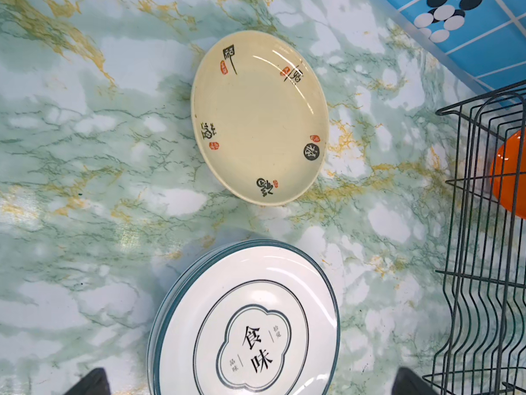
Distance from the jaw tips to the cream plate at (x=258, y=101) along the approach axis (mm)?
The forward offset of the cream plate at (x=258, y=101) from the gripper's fingertips along the gripper's pointing direction is 248 millimetres.
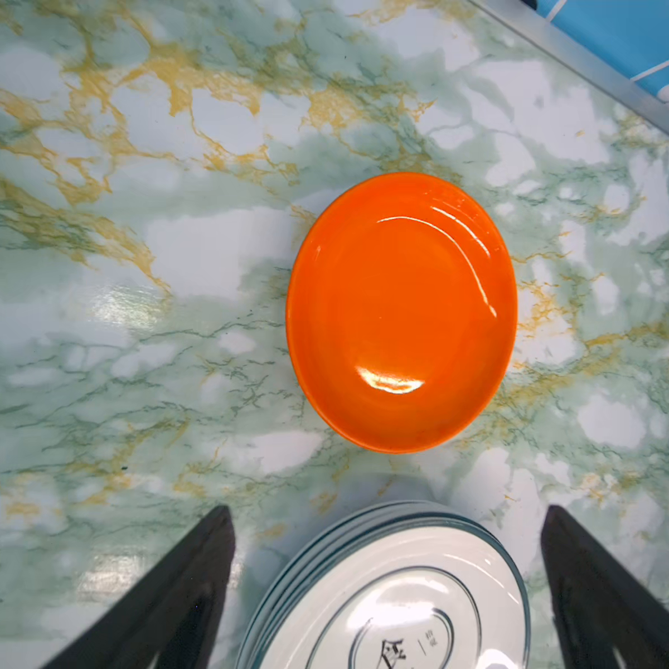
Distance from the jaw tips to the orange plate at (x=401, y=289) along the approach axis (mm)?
The forward offset of the orange plate at (x=401, y=289) from the gripper's fingertips along the gripper's pointing direction is 156 millimetres.
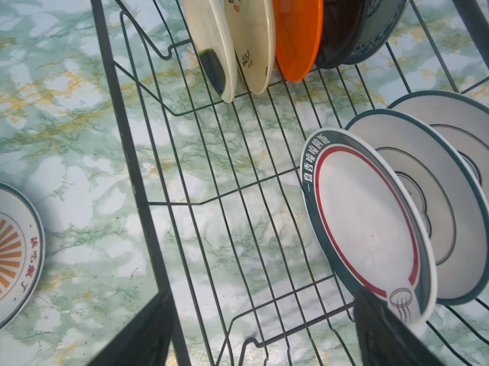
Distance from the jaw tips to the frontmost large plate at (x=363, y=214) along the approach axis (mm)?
The forward offset of the frontmost large plate at (x=363, y=214) from the gripper's fingertips along the gripper's pointing direction is 126 millimetres.
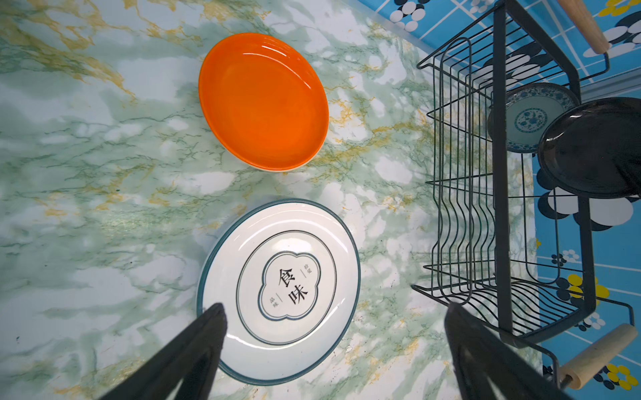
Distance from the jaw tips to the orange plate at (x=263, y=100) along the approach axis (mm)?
The forward offset of the orange plate at (x=263, y=100) from the gripper's fingertips along the gripper's pointing direction is 237 millimetres.
